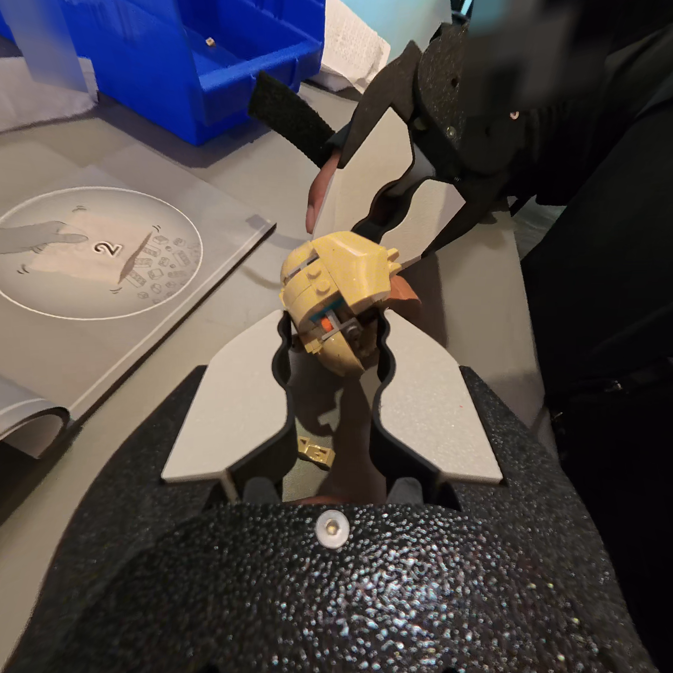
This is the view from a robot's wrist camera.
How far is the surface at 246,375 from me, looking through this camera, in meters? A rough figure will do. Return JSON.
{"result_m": 0.09}
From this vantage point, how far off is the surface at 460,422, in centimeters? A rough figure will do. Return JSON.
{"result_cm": 7}
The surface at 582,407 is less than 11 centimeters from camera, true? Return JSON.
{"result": false}
